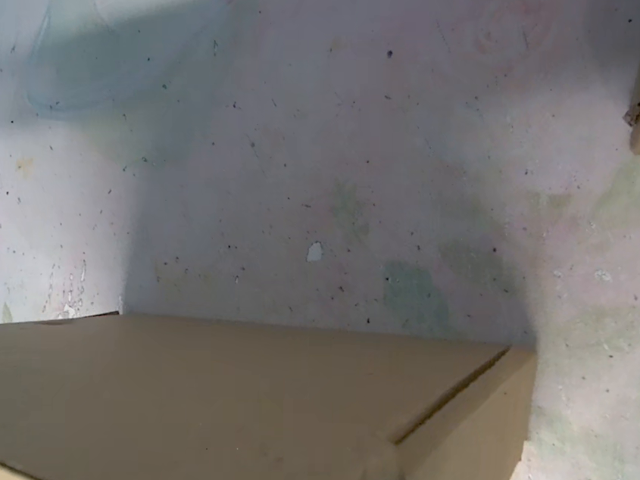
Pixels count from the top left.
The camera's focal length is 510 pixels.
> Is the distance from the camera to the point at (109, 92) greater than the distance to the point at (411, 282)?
yes
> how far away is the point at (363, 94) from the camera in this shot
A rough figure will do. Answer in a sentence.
The point at (363, 94) is at a depth of 0.28 m.
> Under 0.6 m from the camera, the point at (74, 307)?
yes
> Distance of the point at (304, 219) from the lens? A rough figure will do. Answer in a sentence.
The point at (304, 219) sits 0.30 m from the camera.
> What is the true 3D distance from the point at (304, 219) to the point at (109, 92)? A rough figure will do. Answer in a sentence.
The real-world distance between the point at (304, 219) and the point at (109, 92) is approximately 0.19 m.
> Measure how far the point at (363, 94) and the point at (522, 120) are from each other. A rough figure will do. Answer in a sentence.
The point at (363, 94) and the point at (522, 120) sit about 0.08 m from each other.
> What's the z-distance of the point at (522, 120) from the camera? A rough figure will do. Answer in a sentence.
The camera's distance to the point at (522, 120) comes out to 0.24 m.
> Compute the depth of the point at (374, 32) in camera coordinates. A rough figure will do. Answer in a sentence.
The depth at the point at (374, 32) is 0.28 m.
